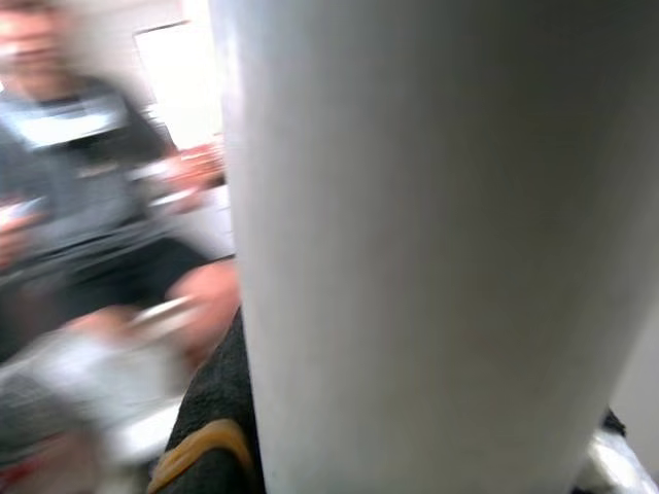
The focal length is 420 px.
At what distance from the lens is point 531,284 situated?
0.051 meters

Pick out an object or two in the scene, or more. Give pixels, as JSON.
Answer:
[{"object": "blurred seated person", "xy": [72, 154]}]

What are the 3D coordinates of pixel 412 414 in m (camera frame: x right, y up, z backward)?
(0.011, -0.024, -0.059)

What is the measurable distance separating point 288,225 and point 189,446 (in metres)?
0.037

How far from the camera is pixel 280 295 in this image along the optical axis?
6.1 centimetres

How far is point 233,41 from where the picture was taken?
0.052 meters

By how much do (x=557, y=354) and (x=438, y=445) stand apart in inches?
0.86

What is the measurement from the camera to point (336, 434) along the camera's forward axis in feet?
0.211

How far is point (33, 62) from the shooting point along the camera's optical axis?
39.49 inches

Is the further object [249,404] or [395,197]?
[249,404]

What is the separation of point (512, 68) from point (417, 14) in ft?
0.039

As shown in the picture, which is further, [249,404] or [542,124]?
[249,404]

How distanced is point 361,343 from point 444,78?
0.112 feet

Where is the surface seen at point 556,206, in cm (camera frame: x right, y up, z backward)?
(2.6, 0.4, -4.8)

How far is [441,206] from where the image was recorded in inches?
1.91

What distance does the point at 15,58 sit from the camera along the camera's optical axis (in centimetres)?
99.6

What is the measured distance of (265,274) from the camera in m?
0.062
